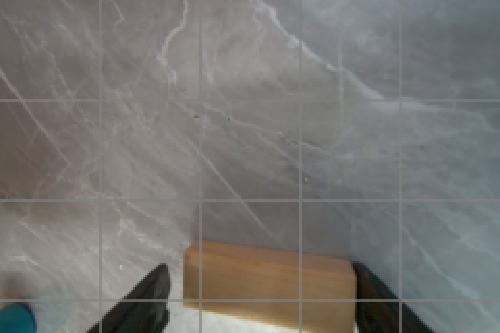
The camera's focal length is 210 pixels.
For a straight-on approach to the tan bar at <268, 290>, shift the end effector 0.5 centimeters to the right and 0.1 centimeters down.
